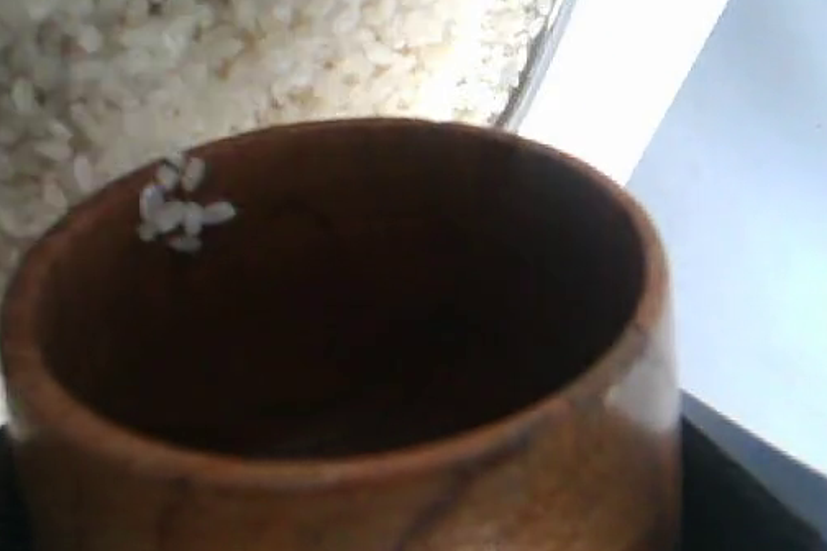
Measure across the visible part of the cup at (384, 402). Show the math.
Actual size ≈ 6.3 cm
Opposite edges: (9, 402), (676, 402)
Size in the image = 676 - 9 = 667 px
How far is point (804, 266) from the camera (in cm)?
61.6
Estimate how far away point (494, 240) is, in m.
0.114
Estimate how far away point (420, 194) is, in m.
0.115
